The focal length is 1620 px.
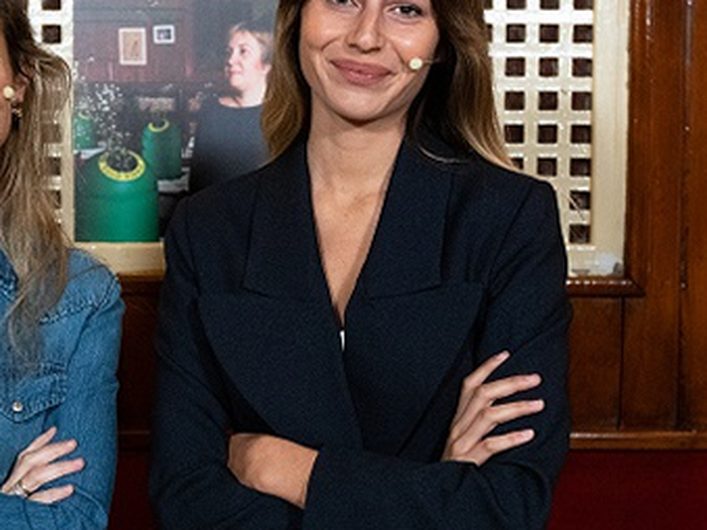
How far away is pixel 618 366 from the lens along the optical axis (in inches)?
101

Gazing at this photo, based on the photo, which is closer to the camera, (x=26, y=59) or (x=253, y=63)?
(x=26, y=59)

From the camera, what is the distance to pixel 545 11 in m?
2.53

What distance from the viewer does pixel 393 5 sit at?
1.86 metres

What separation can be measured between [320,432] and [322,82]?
401 millimetres

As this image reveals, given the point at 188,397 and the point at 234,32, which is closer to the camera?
the point at 188,397

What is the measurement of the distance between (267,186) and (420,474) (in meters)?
0.43

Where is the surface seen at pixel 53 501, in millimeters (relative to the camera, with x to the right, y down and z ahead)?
(-328, 259, 1748)

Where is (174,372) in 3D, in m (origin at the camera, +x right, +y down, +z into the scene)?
(-0.21, 0.12, 1.87)

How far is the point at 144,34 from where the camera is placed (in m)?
2.48

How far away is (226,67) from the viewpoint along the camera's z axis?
249cm

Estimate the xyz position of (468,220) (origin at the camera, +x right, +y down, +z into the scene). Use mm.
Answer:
(130, -51, 1860)

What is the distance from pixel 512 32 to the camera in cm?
253

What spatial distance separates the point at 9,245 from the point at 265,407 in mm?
356

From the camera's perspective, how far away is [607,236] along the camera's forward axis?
256cm

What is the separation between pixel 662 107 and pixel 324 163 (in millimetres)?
790

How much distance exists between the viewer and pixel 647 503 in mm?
2516

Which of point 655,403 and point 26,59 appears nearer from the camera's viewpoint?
point 26,59

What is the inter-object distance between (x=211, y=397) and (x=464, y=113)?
0.45m

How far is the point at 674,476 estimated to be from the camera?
2533 mm

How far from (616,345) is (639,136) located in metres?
0.33
